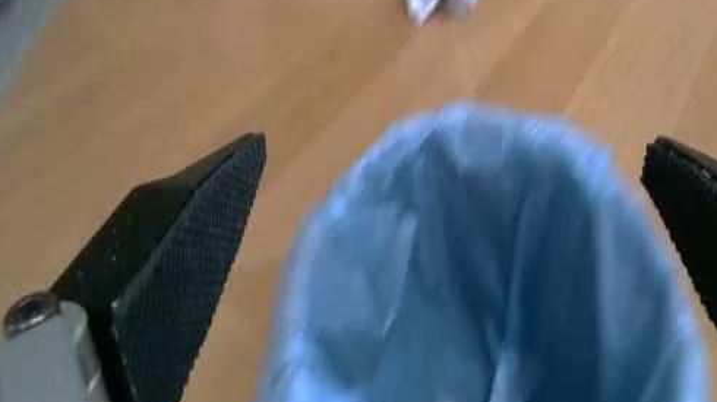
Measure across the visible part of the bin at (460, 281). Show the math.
Real size: about 24.6 cm
Endpoints: (284, 280), (679, 283)
Apparent size = sqrt((679 - 284)^2 + (283 - 280)^2) = 395 px
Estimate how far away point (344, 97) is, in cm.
77.3
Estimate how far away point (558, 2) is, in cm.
90.7
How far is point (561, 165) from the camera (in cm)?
35.0
